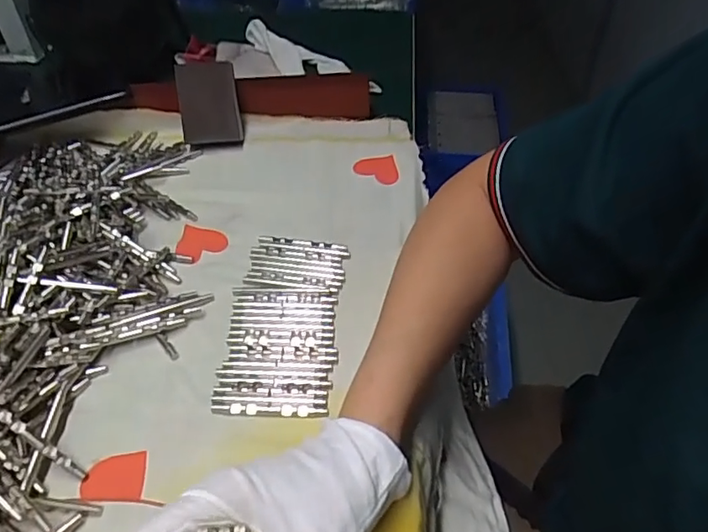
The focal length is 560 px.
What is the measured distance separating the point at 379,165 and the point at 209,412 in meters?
0.26

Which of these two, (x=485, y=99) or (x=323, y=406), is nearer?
(x=323, y=406)

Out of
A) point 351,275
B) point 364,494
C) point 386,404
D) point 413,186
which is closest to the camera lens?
point 364,494

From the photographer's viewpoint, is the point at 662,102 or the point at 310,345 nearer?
the point at 662,102

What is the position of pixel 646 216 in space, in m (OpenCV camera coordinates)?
(0.134, -0.023, 0.257)

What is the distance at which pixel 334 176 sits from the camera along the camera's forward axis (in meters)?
0.48

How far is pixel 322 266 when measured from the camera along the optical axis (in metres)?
0.40

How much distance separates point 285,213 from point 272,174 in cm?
5.7

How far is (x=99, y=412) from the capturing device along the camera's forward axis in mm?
333

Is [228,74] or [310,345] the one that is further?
[228,74]

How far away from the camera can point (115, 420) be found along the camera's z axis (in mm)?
328

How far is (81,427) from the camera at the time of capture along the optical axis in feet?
1.07

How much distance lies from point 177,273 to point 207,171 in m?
0.12

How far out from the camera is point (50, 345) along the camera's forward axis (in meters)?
0.34

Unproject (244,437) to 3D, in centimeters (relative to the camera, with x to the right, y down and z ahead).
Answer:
(-6.3, 9.9, 32.3)

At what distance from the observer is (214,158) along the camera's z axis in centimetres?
50.3

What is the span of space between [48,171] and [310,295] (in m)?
0.25

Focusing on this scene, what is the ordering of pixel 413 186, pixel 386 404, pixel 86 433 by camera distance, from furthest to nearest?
1. pixel 413 186
2. pixel 86 433
3. pixel 386 404

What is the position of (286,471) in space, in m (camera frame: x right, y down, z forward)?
(-0.029, 0.089, 0.243)

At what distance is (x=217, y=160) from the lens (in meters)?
0.50

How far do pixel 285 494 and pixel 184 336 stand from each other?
165mm

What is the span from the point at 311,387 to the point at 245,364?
4.5 cm

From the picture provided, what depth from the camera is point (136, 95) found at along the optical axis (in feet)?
1.67
